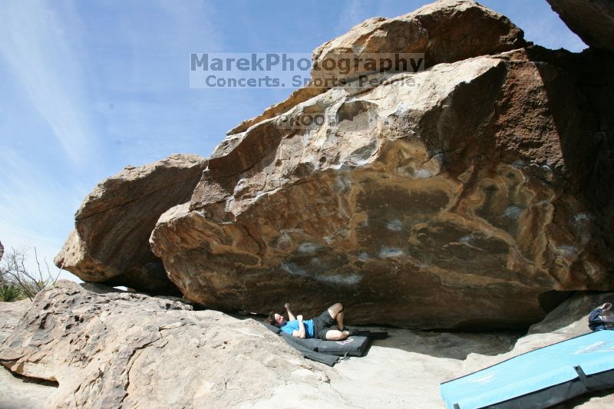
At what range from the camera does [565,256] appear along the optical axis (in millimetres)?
3613

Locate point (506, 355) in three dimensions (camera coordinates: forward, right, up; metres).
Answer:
(3.42, 1.44, -1.09)

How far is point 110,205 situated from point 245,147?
2.79m

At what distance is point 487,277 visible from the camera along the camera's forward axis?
4293 millimetres

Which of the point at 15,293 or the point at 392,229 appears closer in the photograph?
the point at 392,229

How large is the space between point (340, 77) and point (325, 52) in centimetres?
27

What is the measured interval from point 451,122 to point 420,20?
1.20m

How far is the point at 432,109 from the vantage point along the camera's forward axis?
11.3 ft

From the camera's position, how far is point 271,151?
15.0 feet

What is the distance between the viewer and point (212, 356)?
3.37m

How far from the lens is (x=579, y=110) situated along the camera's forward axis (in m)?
3.60

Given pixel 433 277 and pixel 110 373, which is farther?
pixel 433 277

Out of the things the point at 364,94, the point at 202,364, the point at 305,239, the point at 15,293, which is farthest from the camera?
the point at 15,293

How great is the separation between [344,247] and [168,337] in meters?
1.89

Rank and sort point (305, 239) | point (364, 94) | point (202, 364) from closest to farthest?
point (202, 364) < point (364, 94) < point (305, 239)

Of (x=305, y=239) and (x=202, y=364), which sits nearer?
(x=202, y=364)

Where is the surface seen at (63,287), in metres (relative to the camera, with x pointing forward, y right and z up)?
(5.90, -3.04, -1.03)

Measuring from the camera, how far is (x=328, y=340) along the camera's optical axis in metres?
4.64

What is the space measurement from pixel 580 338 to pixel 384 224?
5.95 feet

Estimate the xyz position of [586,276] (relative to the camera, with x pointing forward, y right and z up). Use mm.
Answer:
(3613, 2135, -551)

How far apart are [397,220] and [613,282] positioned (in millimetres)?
1718

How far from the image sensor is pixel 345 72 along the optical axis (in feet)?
14.0

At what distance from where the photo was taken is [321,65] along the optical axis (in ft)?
14.3
